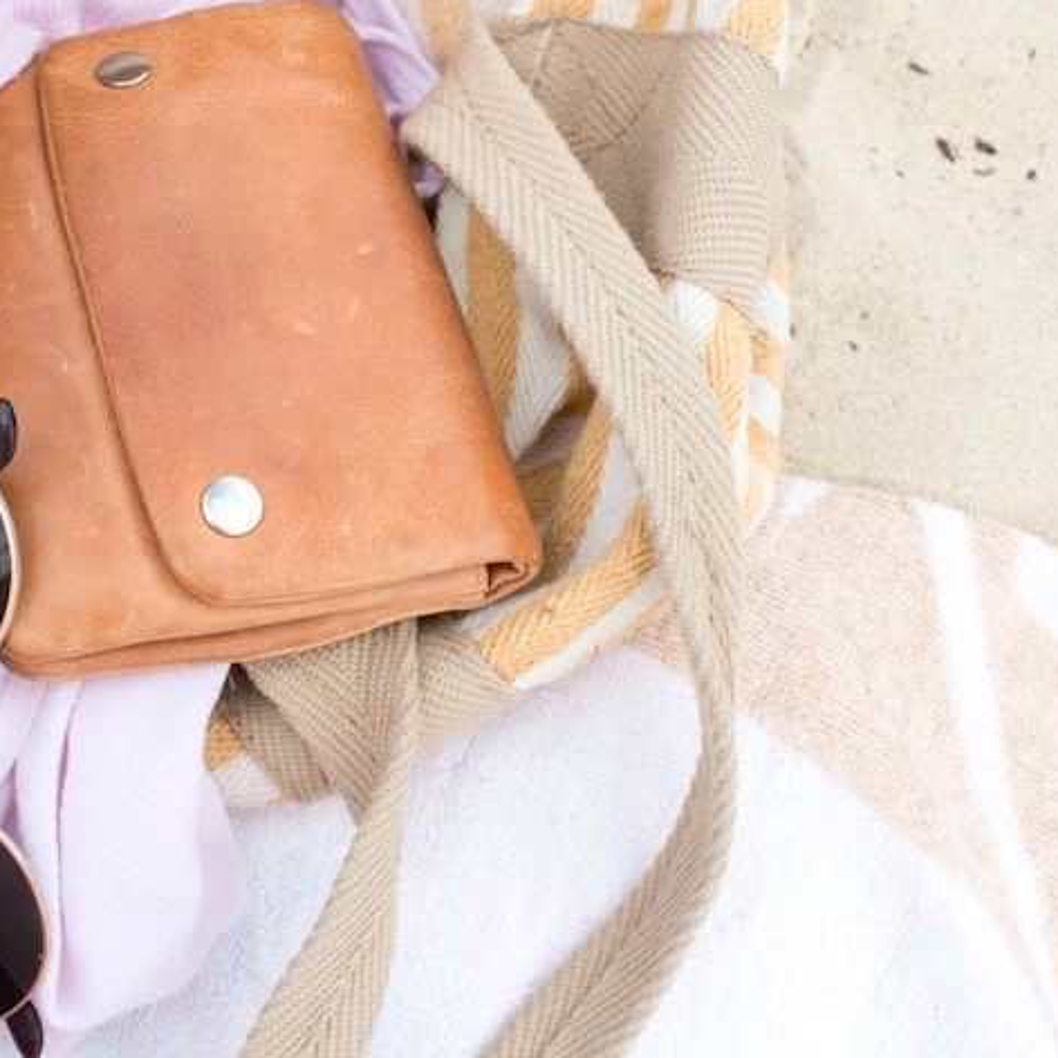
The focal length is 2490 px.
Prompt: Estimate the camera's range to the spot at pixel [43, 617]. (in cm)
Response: 52.4 centimeters

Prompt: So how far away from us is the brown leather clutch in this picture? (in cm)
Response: 53.0 centimeters

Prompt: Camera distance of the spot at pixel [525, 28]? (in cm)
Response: 58.4 centimeters

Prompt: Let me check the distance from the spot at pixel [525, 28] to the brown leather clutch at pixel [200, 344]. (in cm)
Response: 11.9 centimeters

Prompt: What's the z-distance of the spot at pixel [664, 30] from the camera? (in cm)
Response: 57.1 centimeters

